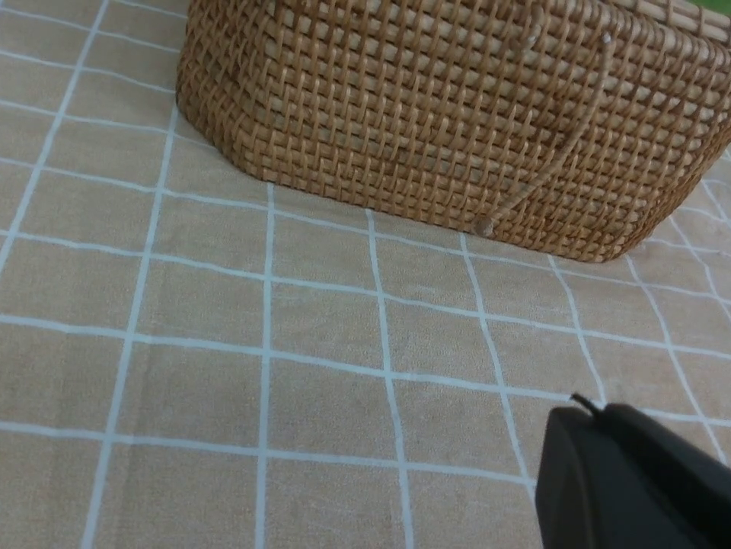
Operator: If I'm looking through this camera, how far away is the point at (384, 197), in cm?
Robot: 31.9 cm.
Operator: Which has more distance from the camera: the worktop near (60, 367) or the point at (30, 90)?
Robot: The point at (30, 90).
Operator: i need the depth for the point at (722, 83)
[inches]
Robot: 11.2 in.
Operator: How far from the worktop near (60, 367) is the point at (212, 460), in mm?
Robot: 56 mm.
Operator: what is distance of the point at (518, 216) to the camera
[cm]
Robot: 33.0 cm.
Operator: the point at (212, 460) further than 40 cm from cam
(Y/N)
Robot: N.
